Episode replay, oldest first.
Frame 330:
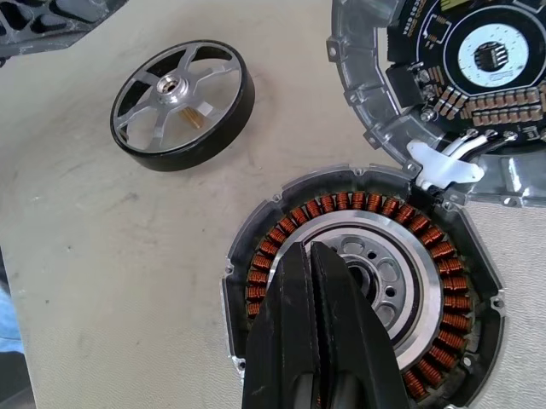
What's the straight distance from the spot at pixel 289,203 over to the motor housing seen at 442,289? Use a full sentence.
distance from the spot at pixel 289,203 to the motor housing seen at 442,289 is roughly 63 millimetres

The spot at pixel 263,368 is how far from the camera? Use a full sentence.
The spot at pixel 263,368 has a depth from the camera of 61 millimetres.

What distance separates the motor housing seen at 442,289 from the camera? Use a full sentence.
Looking through the camera, the motor housing seen at 442,289 is about 107 millimetres away.

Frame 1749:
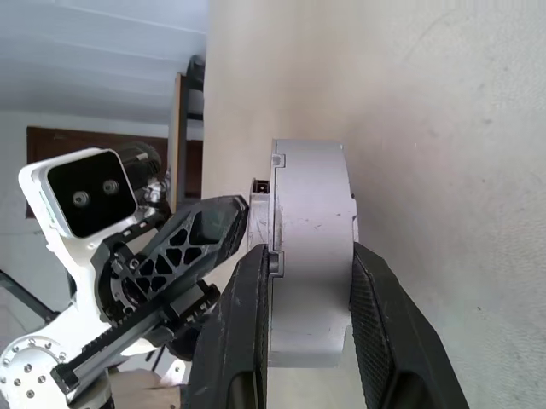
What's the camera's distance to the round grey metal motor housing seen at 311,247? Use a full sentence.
Along the camera's viewing axis, the round grey metal motor housing seen at 311,247 is 90 millimetres out.

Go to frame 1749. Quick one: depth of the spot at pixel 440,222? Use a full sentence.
The distance between the lens and the spot at pixel 440,222 is 109 millimetres.

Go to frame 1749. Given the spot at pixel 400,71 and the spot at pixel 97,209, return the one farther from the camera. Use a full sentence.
Between the spot at pixel 97,209 and the spot at pixel 400,71, the one that lies farther from the camera is the spot at pixel 97,209.

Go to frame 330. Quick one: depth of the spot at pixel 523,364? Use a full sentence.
From where the picture was taken, the spot at pixel 523,364 is about 110 millimetres away.

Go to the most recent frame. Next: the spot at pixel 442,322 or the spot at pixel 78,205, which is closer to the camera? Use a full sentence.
The spot at pixel 442,322 and the spot at pixel 78,205 differ in depth, and the closer of them is the spot at pixel 442,322.

